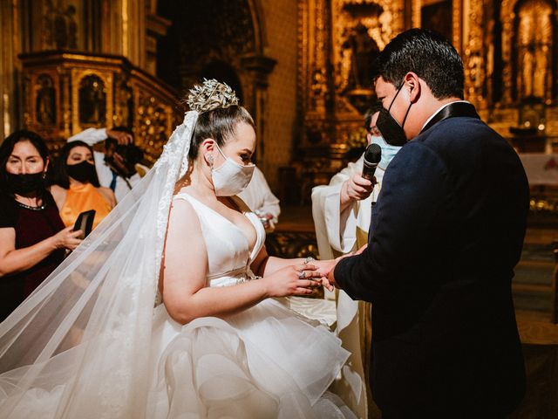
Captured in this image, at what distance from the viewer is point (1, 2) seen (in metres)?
7.50

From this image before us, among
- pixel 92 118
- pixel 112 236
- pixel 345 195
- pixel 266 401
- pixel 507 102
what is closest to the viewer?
pixel 266 401

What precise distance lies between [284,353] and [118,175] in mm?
3835

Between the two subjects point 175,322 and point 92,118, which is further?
point 92,118

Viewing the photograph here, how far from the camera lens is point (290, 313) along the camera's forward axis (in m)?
2.46

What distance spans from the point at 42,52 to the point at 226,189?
5.44 meters

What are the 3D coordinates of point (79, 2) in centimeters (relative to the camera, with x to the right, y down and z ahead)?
(-292, -303, 853)

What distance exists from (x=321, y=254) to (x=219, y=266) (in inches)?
40.6

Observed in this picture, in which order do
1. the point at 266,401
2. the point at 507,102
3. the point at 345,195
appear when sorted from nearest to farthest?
the point at 266,401 < the point at 345,195 < the point at 507,102

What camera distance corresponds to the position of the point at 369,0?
12.9 metres

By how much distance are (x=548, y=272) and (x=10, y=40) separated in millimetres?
7127

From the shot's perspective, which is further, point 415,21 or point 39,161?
point 415,21

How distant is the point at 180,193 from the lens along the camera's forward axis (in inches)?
91.8

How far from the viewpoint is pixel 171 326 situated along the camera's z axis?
7.34ft

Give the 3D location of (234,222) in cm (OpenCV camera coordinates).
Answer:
(-19, 5, 246)

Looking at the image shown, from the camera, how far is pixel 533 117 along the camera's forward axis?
1134cm

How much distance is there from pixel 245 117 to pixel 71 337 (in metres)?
1.10

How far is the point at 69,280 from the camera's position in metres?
2.31

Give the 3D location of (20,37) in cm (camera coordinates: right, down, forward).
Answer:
(-340, -225, 766)

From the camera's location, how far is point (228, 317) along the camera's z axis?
89.5 inches

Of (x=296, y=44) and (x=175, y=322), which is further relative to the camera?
(x=296, y=44)

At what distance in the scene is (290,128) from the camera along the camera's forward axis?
1372cm

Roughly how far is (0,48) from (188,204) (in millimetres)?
6477
